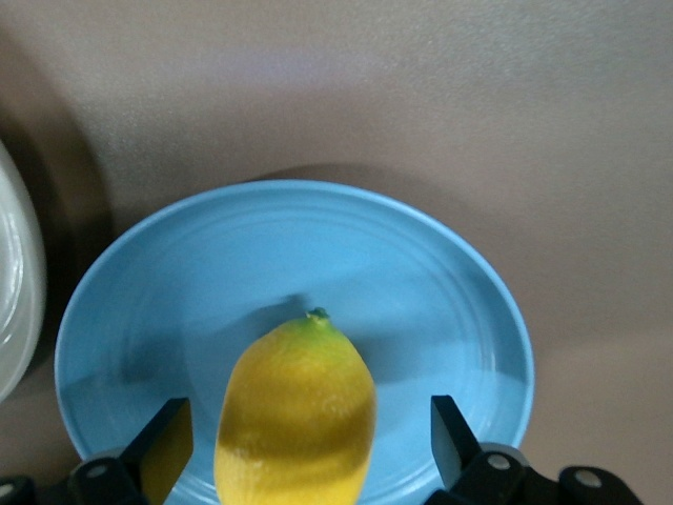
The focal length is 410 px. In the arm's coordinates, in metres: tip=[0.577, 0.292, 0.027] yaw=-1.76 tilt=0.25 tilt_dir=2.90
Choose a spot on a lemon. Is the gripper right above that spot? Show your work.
Lemon: at (297, 410)
Where the gripper would land: (312, 402)
Error right in the image ≈ -0.003 m
Error up in the image ≈ 0.017 m
Image right, in the arm's axes = (cos(yaw), sin(yaw)) = (cos(-1.76), sin(-1.76)) = (-0.188, -0.982)
Image up, in the arm's axes = (-sin(yaw), cos(yaw)) = (0.982, -0.188)
Move = error right * image right + error up * image up = -0.003 * (-0.188, -0.982) + 0.017 * (0.982, -0.188) = (0.017, 0.000) m
New position = tip + move = (0.577, 0.292) + (0.017, 0.000) = (0.594, 0.292) m
Length of the move = sqrt(0.017^2 + 0.000^2) = 0.017 m
Lined up (within 0.02 m)? 0.017 < 0.02, so yes
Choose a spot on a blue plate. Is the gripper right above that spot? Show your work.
Blue plate: at (400, 273)
Where the gripper would land: (312, 402)
Error right in the image ≈ 0.036 m
Error up in the image ≈ 0.049 m
Image right, in the arm's axes = (cos(yaw), sin(yaw)) = (cos(-1.76), sin(-1.76)) = (-0.188, -0.982)
Image up, in the arm's axes = (-sin(yaw), cos(yaw)) = (0.982, -0.188)
Move = error right * image right + error up * image up = 0.036 * (-0.188, -0.982) + 0.049 * (0.982, -0.188) = (0.041, -0.045) m
New position = tip + move = (0.577, 0.292) + (0.041, -0.045) = (0.618, 0.247) m
Length of the move = sqrt(0.041^2 + (-0.045)^2) = 0.061 m
Lined up (within 0.02 m)? 0.061 >= 0.02, so no
